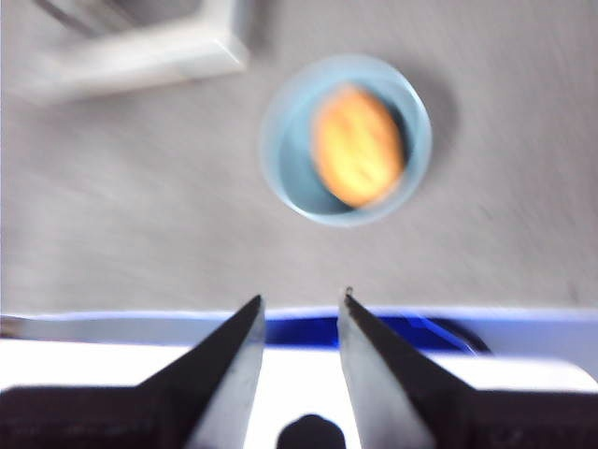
Q1. Operator check: the blue bowl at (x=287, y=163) left or right of TCP?
A: left B: right
A1. A

Q2. distance camera the blue bowl
A: 64 cm B: 33 cm
A2. B

